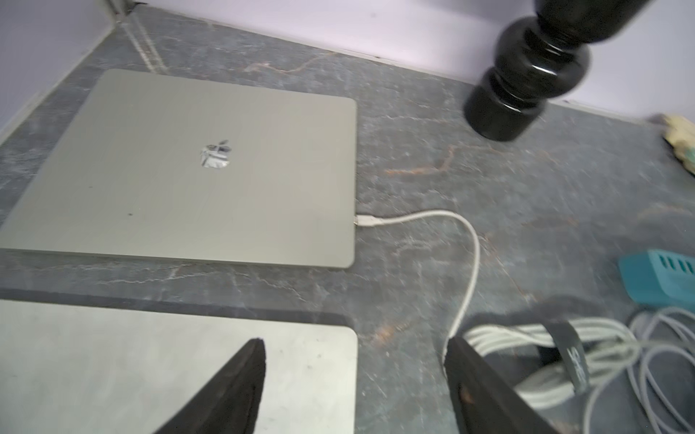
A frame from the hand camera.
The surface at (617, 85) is 2.3 cm above the table.
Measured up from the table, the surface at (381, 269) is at 0.0 cm.
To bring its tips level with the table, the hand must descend 13.1 cm.
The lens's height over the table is 23.8 cm.
